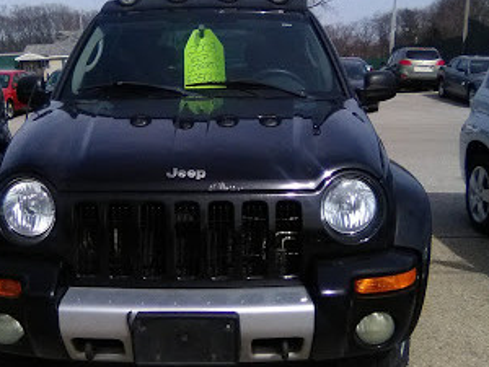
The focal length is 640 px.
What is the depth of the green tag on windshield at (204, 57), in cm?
352.5
